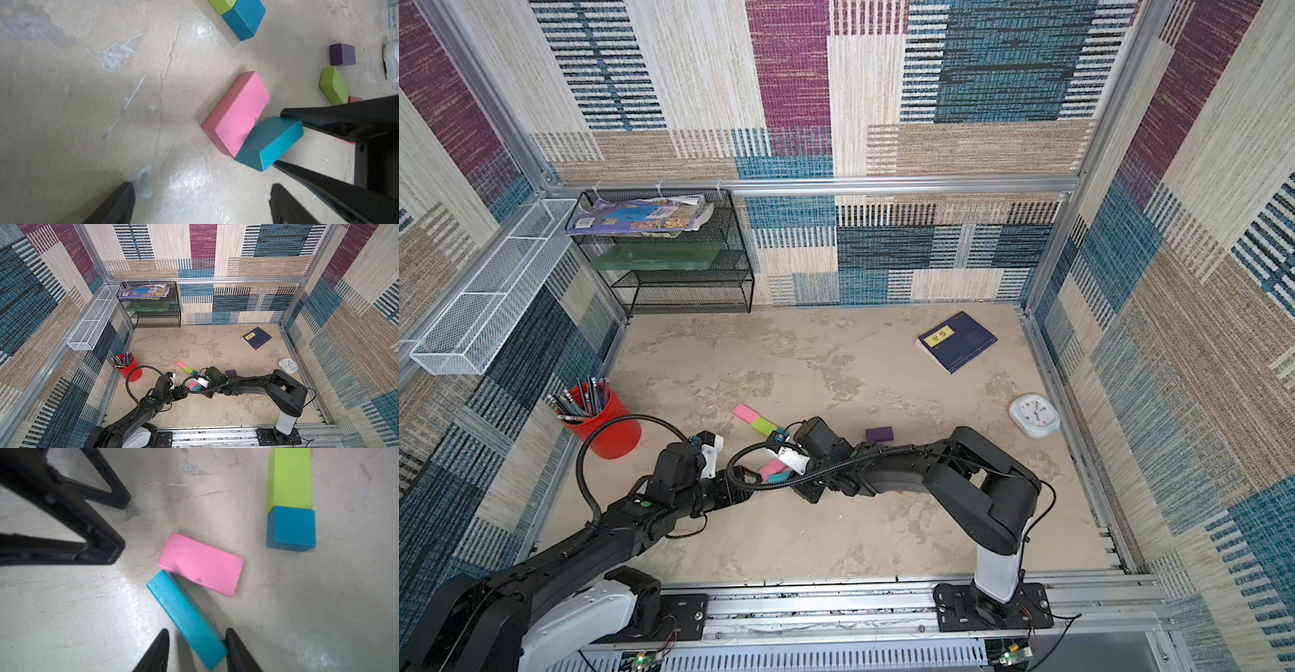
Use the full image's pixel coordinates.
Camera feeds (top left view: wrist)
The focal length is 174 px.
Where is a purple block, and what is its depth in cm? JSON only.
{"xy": [342, 54], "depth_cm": 24.6}
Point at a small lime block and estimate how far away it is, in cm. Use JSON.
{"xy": [333, 85], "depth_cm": 22.5}
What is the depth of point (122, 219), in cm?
8.4
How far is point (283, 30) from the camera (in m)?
0.18
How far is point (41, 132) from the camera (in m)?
0.07
